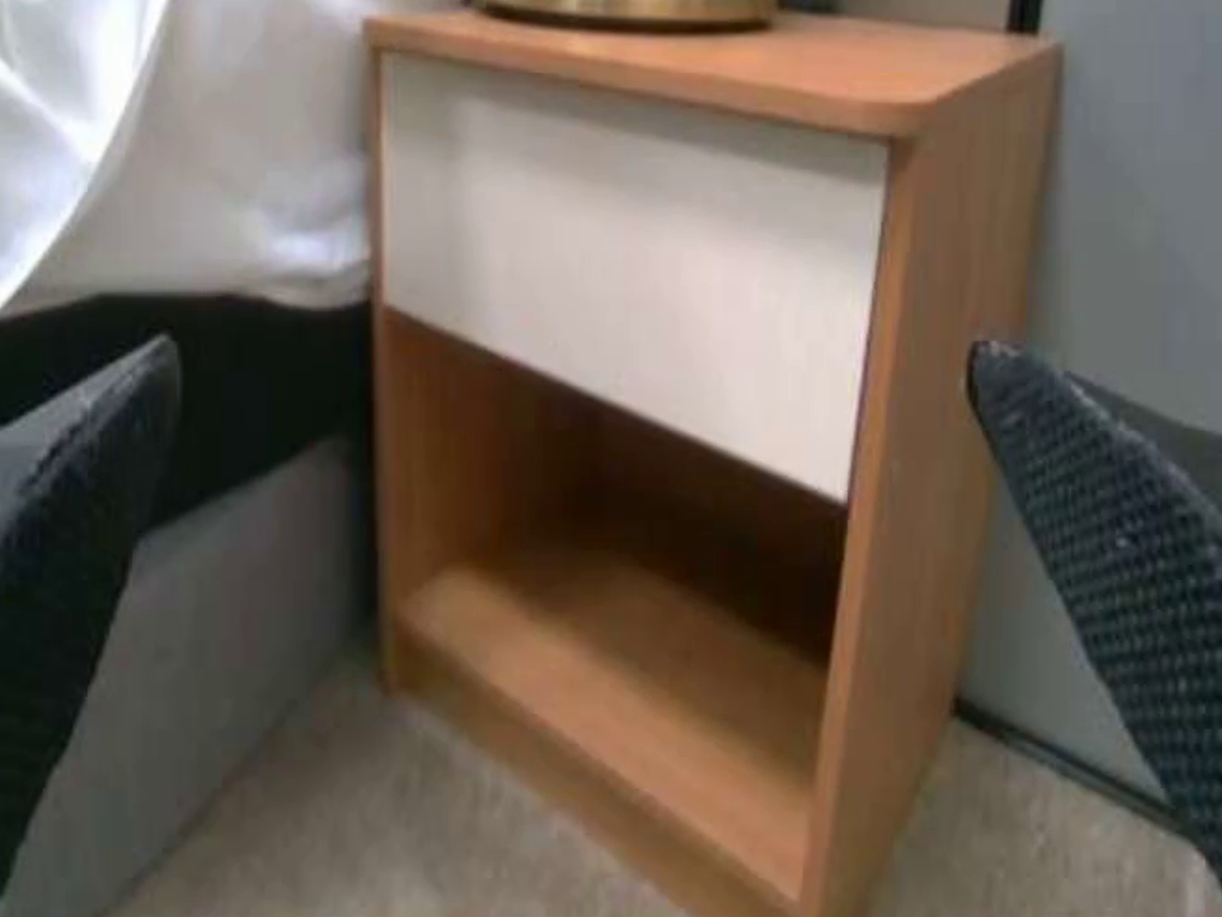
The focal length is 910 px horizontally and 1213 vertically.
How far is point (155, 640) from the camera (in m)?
0.635
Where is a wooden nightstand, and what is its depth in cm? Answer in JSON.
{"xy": [714, 401], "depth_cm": 52.9}
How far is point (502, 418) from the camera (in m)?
0.843
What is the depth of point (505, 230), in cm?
60.8
